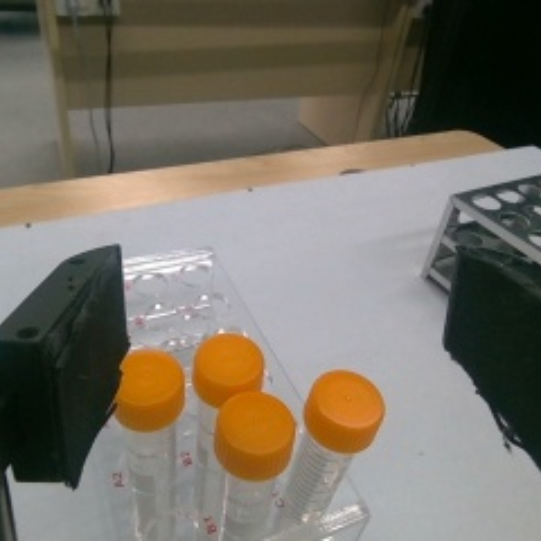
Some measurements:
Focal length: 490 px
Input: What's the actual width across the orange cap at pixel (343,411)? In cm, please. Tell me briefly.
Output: That'd be about 2.0 centimeters.
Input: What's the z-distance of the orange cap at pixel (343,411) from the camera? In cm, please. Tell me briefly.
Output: I'd estimate 13.2 centimeters.
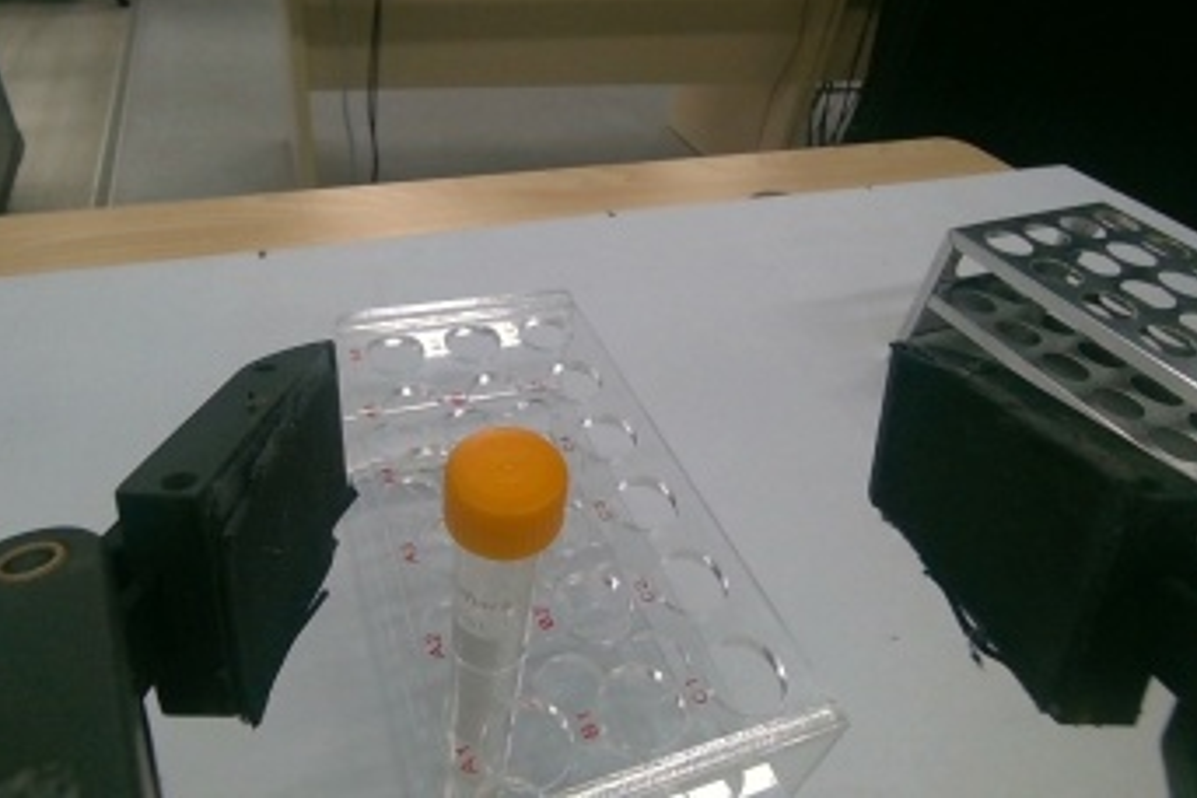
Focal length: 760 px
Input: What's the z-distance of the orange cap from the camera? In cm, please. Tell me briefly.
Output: I'd estimate 12.6 centimeters.
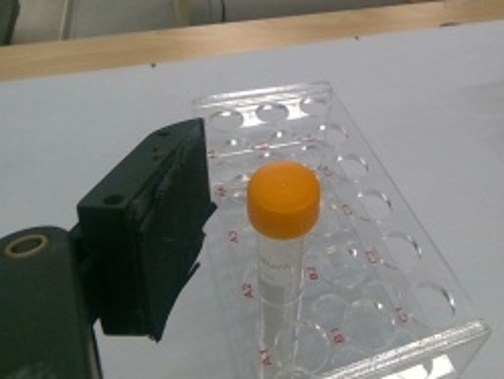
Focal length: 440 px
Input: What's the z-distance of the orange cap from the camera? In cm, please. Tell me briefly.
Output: I'd estimate 12.2 centimeters.
